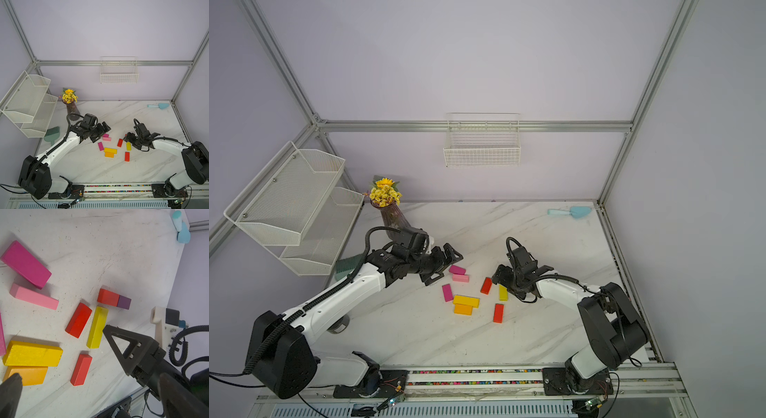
The dark purple block seen at (124, 302), left of the hand or right of it?
right
How far does the hand have to reach forward to get level with the dark purple block seen at (124, 302), in inches?
about 10.2 in
